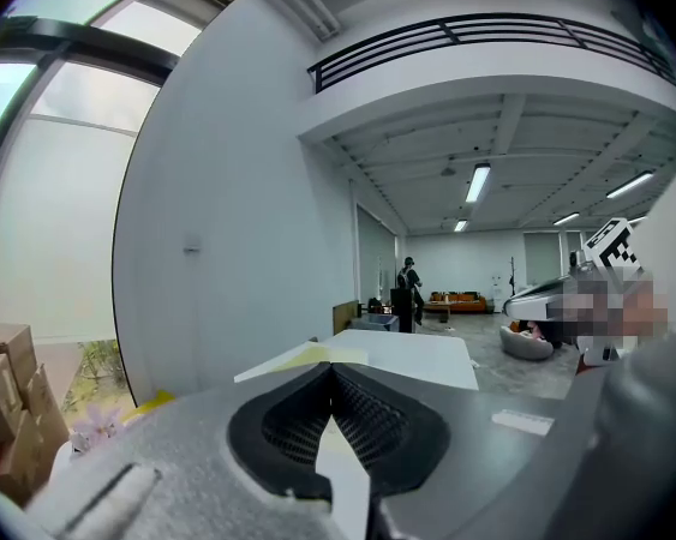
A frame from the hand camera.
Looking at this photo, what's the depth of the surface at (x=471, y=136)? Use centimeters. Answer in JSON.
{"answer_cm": 160}

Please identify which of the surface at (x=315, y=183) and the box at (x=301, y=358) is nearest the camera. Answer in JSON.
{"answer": "box at (x=301, y=358)"}

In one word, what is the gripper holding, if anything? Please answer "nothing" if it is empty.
Nothing

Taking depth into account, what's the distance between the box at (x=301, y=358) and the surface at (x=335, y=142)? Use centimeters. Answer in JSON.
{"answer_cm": 226}

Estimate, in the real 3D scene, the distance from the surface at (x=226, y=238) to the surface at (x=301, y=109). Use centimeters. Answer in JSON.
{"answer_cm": 157}

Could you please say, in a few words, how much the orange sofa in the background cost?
Can't tell from the photo

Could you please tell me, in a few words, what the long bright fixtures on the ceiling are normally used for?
Lighting the room

